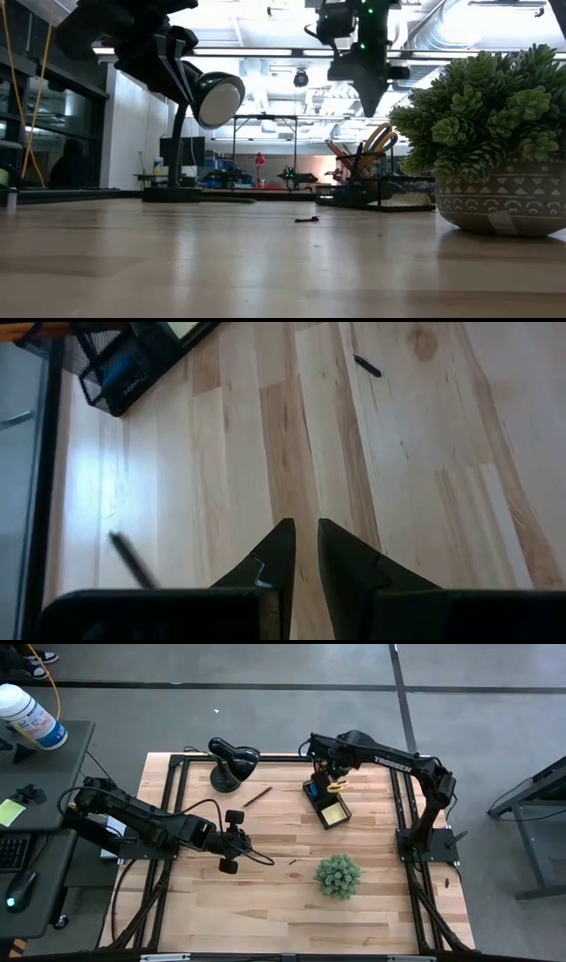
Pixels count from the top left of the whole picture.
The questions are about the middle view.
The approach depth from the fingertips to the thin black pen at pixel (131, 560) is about 16.4 cm.
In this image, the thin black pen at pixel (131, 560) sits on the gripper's left.
